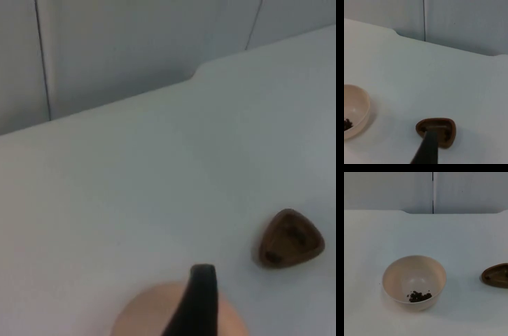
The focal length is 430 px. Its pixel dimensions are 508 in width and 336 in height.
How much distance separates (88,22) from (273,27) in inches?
15.91

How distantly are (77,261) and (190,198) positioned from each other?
0.179 meters

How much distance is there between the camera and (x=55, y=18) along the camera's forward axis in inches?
22.60

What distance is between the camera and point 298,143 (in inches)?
27.91

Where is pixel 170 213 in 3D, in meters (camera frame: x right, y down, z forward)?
(0.003, 0.063, 0.591)

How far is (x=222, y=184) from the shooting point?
63.4 centimetres

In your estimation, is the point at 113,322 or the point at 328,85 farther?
the point at 328,85

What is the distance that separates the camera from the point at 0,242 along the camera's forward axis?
536mm

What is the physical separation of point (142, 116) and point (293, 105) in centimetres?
27.6

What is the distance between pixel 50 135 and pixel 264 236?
0.346m

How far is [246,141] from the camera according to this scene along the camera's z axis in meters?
0.697

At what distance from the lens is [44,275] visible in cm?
51.6

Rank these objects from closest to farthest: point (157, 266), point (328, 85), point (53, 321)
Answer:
point (53, 321)
point (157, 266)
point (328, 85)

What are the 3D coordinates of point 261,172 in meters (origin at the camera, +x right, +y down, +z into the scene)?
(0.144, 0.007, 0.658)

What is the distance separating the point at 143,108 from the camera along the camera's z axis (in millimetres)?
714

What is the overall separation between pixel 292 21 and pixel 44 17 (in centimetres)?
51.4

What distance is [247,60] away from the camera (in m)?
0.836

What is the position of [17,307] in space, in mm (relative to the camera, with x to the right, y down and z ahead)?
(-169, 156, 489)

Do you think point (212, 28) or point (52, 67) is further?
point (212, 28)

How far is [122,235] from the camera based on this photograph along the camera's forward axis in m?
0.561

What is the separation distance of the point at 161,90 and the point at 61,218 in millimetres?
299

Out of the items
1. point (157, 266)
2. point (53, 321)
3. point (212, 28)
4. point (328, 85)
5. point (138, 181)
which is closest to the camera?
point (53, 321)
